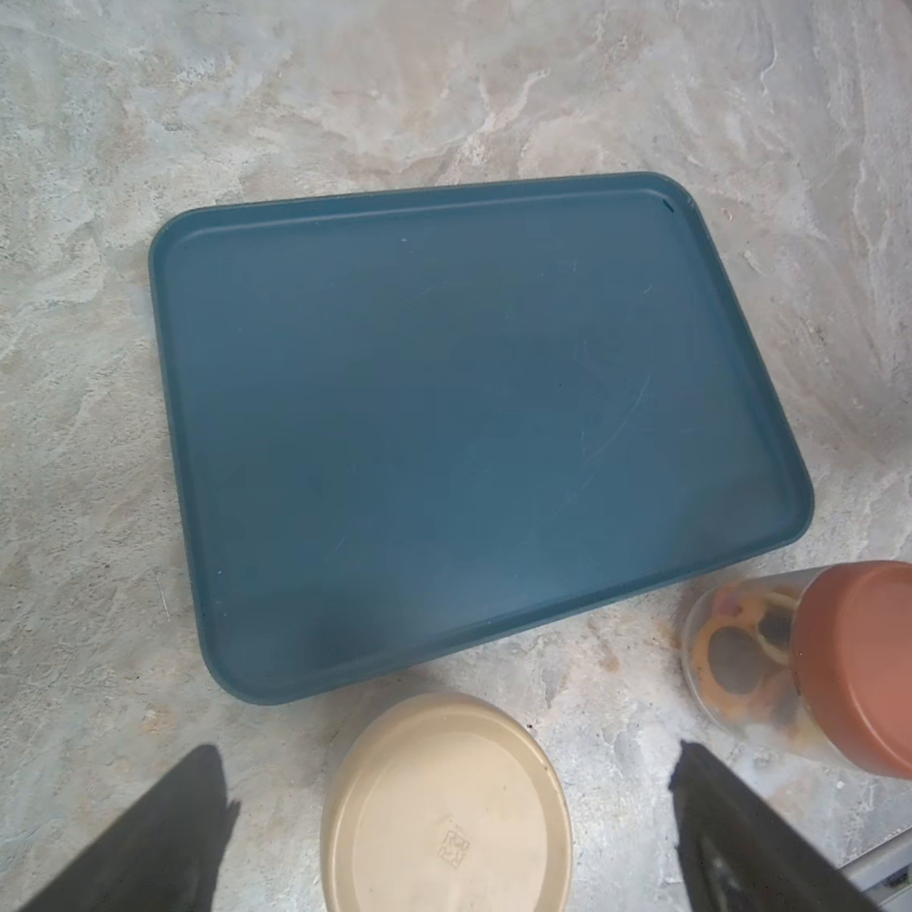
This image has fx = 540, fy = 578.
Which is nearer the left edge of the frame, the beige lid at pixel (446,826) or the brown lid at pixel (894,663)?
the beige lid
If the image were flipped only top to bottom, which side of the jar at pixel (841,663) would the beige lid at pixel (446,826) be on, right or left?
left
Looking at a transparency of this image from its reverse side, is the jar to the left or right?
left
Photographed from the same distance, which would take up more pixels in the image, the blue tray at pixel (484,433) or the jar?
the blue tray
